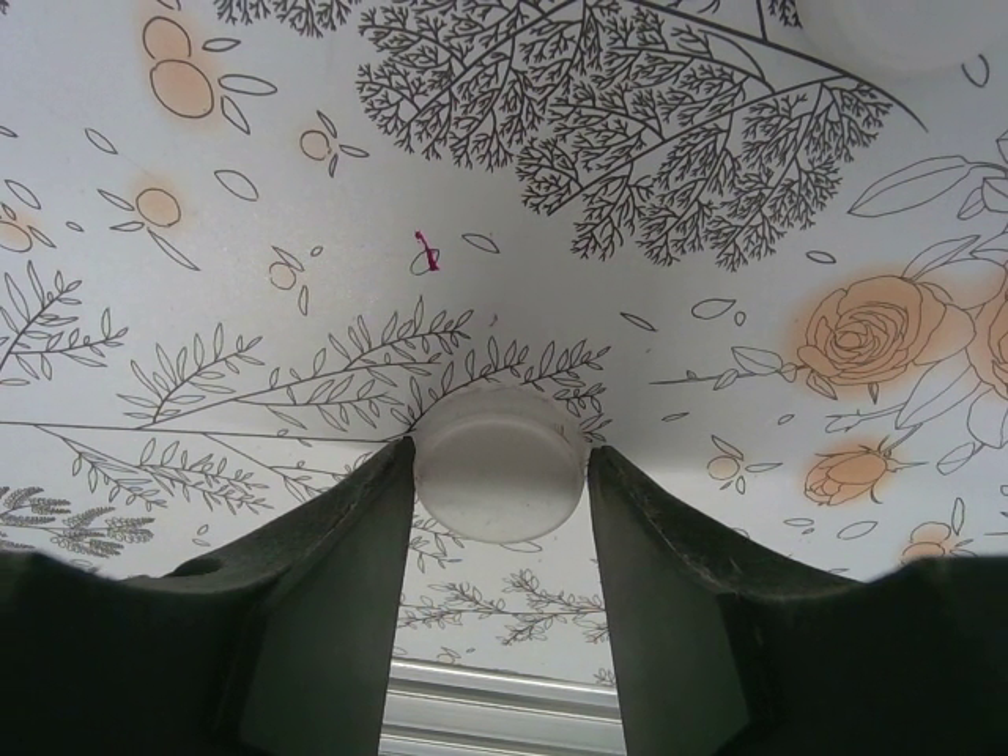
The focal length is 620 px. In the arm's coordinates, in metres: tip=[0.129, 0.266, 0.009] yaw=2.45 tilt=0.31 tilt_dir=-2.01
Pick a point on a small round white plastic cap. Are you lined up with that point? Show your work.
Small round white plastic cap: pixel (498, 468)
Where the gripper would land: (499, 455)
Error right in the picture: about 0.001 m
Error up in the picture: about 0.005 m, after correcting for the viewing angle (in raw pixels, the point is below the landing spot)
Picture right, in the arm's axes = (cos(yaw), sin(yaw)) = (cos(2.45), sin(2.45)) = (-0.770, 0.638)
Picture up, in the arm's axes = (-sin(yaw), cos(yaw)) = (-0.638, -0.770)
Move = error right * picture right + error up * picture up = 0.001 * (-0.770, 0.638) + 0.005 * (-0.638, -0.770) = (-0.004, -0.003) m
New position = tip + move = (0.129, 0.266) + (-0.004, -0.003) = (0.125, 0.263) m
Length of the move = sqrt((-0.004)^2 + (-0.003)^2) = 0.005 m
Lined up (within 0.02 m)? 0.005 < 0.02, so yes
